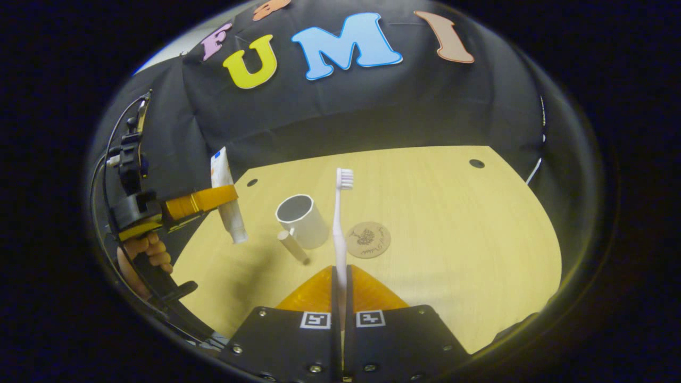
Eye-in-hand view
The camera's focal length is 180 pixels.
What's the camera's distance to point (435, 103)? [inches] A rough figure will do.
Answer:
16in, roughly.
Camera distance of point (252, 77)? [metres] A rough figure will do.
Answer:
I'd estimate 0.50m.
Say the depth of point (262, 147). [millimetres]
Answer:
752mm.
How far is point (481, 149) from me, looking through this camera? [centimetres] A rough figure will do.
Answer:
The depth is 45cm.
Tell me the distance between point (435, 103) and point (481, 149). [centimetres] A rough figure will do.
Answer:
Just about 26cm.
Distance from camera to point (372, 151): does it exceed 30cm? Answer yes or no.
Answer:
yes
